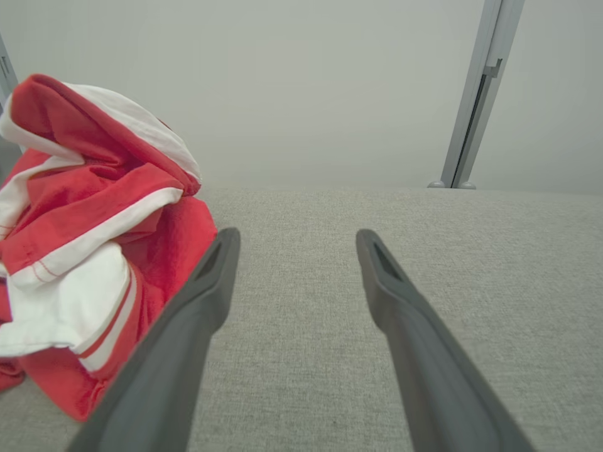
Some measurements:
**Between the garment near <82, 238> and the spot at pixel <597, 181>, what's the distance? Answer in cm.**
approximately 93.7cm

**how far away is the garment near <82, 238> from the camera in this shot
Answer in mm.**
approximately 174mm

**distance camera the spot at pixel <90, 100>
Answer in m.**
approximately 0.184m

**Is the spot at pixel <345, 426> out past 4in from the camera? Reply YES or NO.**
YES

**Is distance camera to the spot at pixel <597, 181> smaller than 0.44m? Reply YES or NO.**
NO

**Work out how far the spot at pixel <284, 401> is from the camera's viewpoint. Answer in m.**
approximately 0.180m

